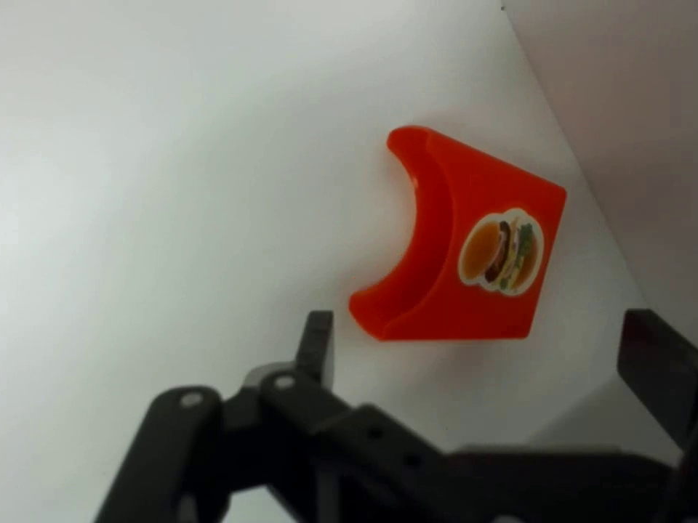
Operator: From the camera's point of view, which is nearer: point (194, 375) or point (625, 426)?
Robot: point (194, 375)
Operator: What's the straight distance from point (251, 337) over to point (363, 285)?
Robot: 4.8 cm
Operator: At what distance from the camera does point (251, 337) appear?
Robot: 20.8 cm
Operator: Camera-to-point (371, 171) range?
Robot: 20.6 cm
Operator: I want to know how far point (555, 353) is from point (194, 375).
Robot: 15.4 cm
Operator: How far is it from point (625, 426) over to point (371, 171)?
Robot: 17.6 cm
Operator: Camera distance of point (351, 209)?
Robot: 20.7 cm
